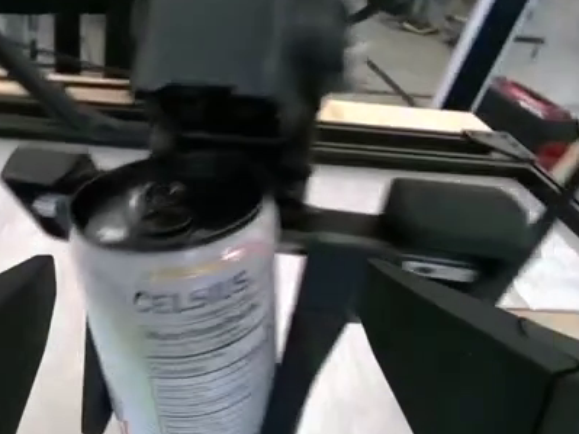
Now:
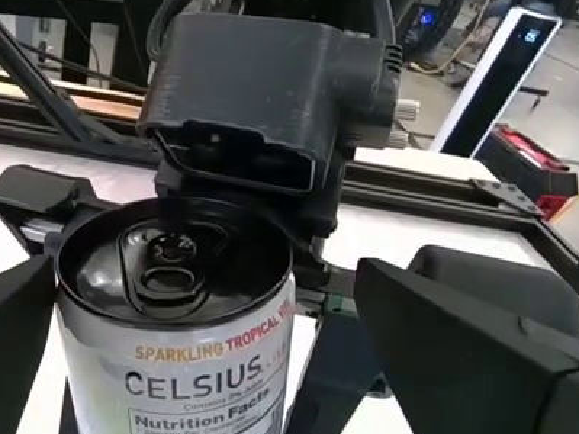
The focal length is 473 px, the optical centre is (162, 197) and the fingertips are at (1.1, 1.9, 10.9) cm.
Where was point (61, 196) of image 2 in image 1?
[66, 168]
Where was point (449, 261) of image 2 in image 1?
[415, 189]
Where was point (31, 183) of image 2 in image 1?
[38, 157]
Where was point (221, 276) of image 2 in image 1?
[208, 216]
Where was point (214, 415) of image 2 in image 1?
[211, 324]
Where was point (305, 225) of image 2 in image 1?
[284, 172]
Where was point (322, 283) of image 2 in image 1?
[306, 223]
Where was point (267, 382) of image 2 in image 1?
[255, 296]
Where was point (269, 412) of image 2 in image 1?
[260, 325]
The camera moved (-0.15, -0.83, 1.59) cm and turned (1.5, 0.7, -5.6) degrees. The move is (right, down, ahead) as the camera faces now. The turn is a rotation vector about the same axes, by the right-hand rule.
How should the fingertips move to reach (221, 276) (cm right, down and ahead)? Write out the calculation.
Same point in image 1: (208, 216)
Lens distortion: small
Without the rotation = (208, 216) rotated by (-1.5, -0.7, 5.6) degrees = (200, 232)
Shift in y = 232 − 276 = -44 px
Pixels from centre = 232 − 197 = 35 px
Depth = (focal length × move down − pixels from centre × move ahead) / shift = (473 × (-0.83) − 35 × 1.59) / (-44) = (-392.59 − 55.65) / (-44) = -448.24 / (-44) = 10.2 cm
Right of the camera = (x − centre x) × depth / focal length = (221 − 162) × 10.2 / 473 = 1.3 cm
Down from the camera = (y − centre y) × depth / focal length = (276 − 197) × 10.2 / 473 = 1.7 cm
From the fingertips = (right, down, depth) − fingertips = (1.3, 1.7, 10.2) − (1.1, 1.9, 10.9) = (0.2, -0.2, -0.7) cm
Between the fingers? yes
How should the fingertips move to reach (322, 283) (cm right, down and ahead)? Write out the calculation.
Same point in image 1: (306, 223)
Lens distortion: small
Without the rotation = (306, 223) rotated by (-1.5, -0.7, 5.6) degrees = (296, 249)
Shift in y = 249 − 283 = -34 px
Pixels from centre = 249 − 197 = 52 px
Depth = (focal length × move down − pixels from centre × move ahead) / shift = (473 × (-0.83) − 52 × 1.59) / (-34) = (-392.59 − 82.68) / (-34) = -475.27 / (-34) = 14.0 cm
Right of the camera = (x − centre x) × depth / focal length = (322 − 162) × 14.0 / 473 = 4.7 cm
Down from the camera = (y − centre y) × depth / focal length = (283 − 197) × 14.0 / 473 = 2.5 cm
From the fingertips = (right, down, depth) − fingertips = (4.7, 2.5, 14.0) − (1.1, 1.9, 10.9) = (3.6, 0.6, 3.1) cm
Between the fingers? no
